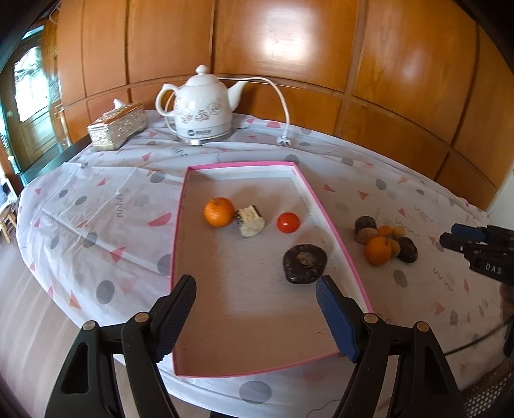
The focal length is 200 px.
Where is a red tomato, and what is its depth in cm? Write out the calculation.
Position in the image: (288, 222)
Edge pixels: (276, 222), (299, 222)
Size in pixels = 299 - 276 = 23 px
Physical size ≈ 3.0 cm
Distance = focal length · physical size / size in pixels = 200 · 3.0 / 23 = 26.1 cm
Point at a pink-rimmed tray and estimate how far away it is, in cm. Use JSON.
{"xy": [250, 322], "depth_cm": 17.7}
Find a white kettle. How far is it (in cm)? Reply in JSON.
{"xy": [204, 106], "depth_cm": 37.8}
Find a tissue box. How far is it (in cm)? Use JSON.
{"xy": [116, 125], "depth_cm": 40.6}
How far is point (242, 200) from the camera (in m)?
0.300
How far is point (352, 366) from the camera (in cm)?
14.6
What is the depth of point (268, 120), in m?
0.516
